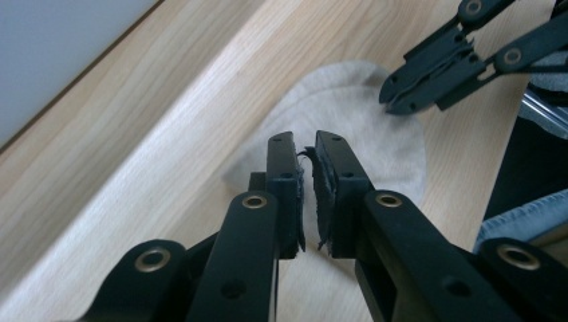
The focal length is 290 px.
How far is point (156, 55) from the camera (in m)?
0.156
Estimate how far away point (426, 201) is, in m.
0.159
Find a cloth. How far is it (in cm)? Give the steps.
Position in the image: (385, 154)
Endpoints: (261, 123), (423, 135)
Apparent size = sqrt((423 - 261)**2 + (135 - 123)**2) = 162 px
True size ~ 8.4 cm
Distance from the camera = focal length * true size / apparent size = 290 * 8.4 / 162 = 15.0 cm
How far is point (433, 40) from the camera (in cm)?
11.8
